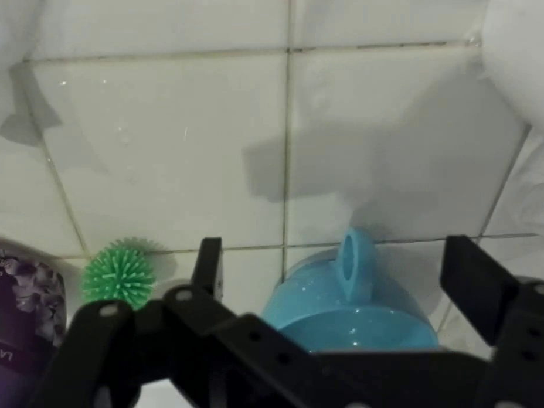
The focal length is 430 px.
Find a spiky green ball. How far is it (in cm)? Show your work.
Position in the image: (118, 276)
Edges: (84, 270), (153, 282)
Size in pixels = √((153 − 84)² + (282 − 270)²) = 70 px
Physical size ≈ 3.6 cm
Depth = focal length × physical size ÷ size in pixels = 430 × 3.6 ÷ 70 = 22.1 cm
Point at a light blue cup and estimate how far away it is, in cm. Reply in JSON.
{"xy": [312, 293], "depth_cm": 22.4}
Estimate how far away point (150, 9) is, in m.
0.162
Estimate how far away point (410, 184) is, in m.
0.220
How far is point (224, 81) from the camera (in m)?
0.181
